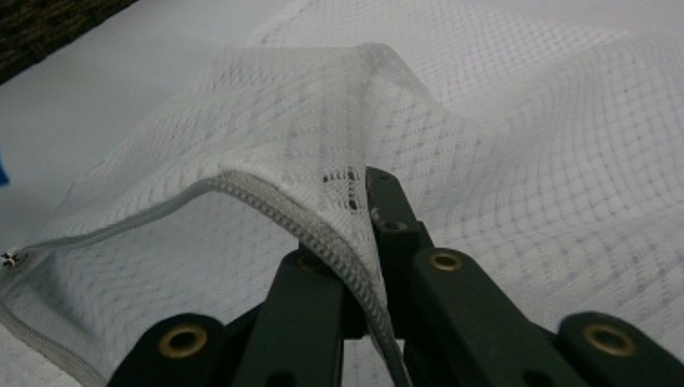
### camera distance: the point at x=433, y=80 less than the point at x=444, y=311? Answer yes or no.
no

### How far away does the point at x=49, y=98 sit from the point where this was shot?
240 millimeters

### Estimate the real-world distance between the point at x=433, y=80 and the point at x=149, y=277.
182 millimeters

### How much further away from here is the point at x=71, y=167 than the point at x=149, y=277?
44 millimeters

